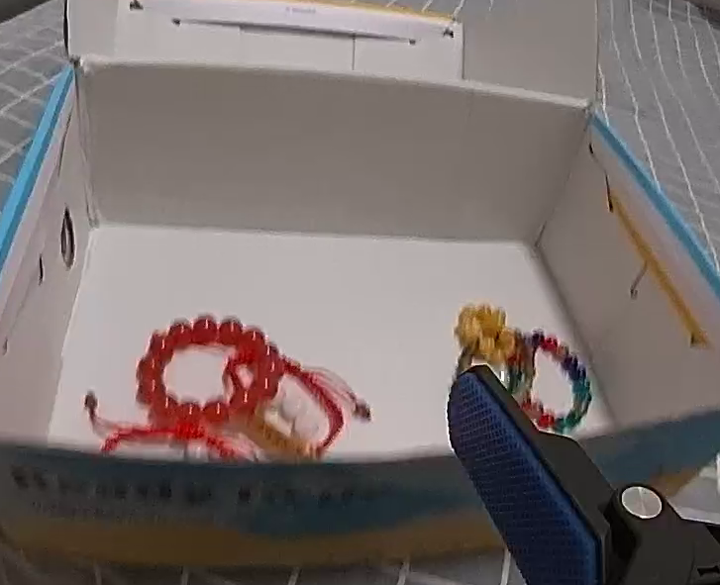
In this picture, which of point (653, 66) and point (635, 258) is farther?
point (653, 66)

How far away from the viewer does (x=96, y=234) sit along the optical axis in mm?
366

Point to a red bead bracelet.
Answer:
[202, 376]

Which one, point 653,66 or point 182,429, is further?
point 653,66

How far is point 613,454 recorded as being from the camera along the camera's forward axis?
0.712ft

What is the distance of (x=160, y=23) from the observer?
50.2 cm

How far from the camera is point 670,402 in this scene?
12.10 inches

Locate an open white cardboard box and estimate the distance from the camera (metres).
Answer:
(306, 148), 0.364 metres

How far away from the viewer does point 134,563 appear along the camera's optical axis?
240 mm

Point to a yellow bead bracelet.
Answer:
[484,329]

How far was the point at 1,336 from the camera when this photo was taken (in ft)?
0.637

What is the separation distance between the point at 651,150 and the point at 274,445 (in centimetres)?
60.2

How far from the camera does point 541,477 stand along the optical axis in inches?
3.42

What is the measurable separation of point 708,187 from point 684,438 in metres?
0.531

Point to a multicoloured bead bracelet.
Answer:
[564,381]

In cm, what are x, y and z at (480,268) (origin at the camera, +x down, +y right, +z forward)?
(-1.5, 8.6, 42.6)

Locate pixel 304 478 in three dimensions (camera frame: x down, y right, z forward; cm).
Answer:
(5.6, -1.5, 17.9)

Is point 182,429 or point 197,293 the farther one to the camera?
point 197,293

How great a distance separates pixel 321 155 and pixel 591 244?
19.0 centimetres

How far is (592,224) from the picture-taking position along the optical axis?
0.387m

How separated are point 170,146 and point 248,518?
23.2cm
